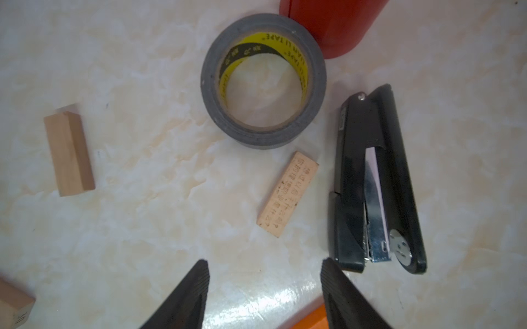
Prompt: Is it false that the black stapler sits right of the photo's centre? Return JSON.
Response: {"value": "no"}

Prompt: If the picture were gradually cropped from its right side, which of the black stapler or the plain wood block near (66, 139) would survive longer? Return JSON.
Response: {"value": "the plain wood block"}

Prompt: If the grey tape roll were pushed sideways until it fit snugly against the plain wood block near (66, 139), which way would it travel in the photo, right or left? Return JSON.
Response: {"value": "left"}

